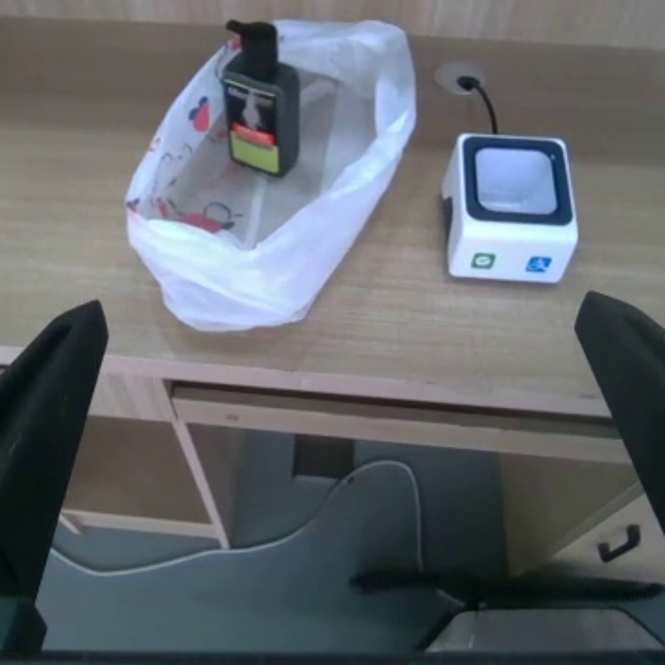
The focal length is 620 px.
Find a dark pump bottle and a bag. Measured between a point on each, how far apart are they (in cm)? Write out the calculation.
Dark pump bottle: at (259, 80), depth: about 52.4 cm
Bag: at (259, 276), depth: about 43.9 cm
Gap across the image: about 17.7 cm
Depth gap = 52.4 - 43.9 = 8.5 cm
Straight-line distance = sqrt(gap across the image^2 + depth gap^2) = sqrt(17.7^2 + 8.5^2) = 19.6 cm
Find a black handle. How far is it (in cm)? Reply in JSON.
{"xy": [608, 555], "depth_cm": 82.2}
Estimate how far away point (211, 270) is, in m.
0.44
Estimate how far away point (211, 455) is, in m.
0.82
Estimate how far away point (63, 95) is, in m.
0.68
